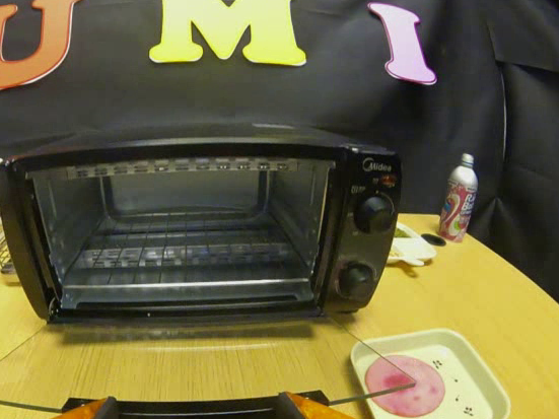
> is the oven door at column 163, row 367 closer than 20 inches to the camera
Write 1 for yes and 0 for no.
1
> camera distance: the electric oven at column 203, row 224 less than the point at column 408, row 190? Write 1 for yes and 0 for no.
1
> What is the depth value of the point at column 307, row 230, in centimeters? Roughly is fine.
Approximately 29 centimeters.
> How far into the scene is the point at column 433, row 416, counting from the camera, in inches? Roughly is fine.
Around 7 inches.
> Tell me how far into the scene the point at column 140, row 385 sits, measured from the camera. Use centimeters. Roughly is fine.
Estimated at 19 centimeters.
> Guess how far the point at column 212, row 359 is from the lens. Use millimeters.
Estimated at 232 millimeters.
